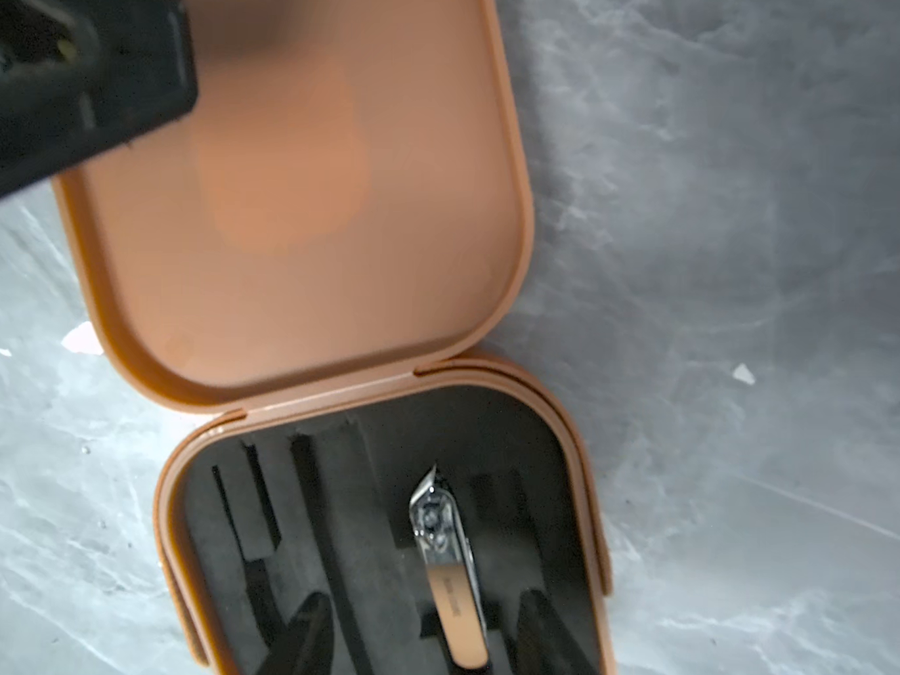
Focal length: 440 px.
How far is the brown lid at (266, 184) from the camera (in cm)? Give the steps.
True size ≈ 10.5 cm
Edge pixels: (66, 222), (518, 137)
Size in pixels = √((518 − 66)² + (222 − 137)²) = 460 px
Depth = focal length × true size ÷ size in pixels = 440 × 10.5 ÷ 460 = 10.0 cm
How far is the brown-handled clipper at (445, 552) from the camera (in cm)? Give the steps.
True size ≈ 4.9 cm
Edge pixels: (424, 478), (479, 667)
Size in pixels = √((479 − 424)² + (667 − 478)²) = 197 px
Depth = focal length × true size ÷ size in pixels = 440 × 4.9 ÷ 197 = 10.9 cm
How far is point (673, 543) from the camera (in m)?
0.126
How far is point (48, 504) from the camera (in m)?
0.134
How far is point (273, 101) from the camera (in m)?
0.101
